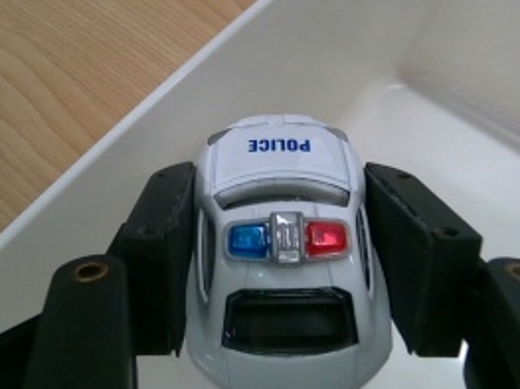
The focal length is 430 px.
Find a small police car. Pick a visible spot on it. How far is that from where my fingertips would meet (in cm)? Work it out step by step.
Where the fingertips would meet: at (276, 198), depth ≈ 11.2 cm
Small police car: at (287, 332), depth ≈ 7.7 cm
Ahead = object depth - fingertip depth = 7.7 - 11.2 = -3.5 cm
Right of the fingertips ≈ -0.1 cm
Down from the fingertips ≈ 2.2 cm
Total distance = sqrt(ahead^2 + right^2 + down^2) = sqrt((-3.5)^2 + (-0.1)^2 + 2.2^2) = 4.1 cm
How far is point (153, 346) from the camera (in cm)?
7.6
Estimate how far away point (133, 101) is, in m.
0.229
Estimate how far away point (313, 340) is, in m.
0.076
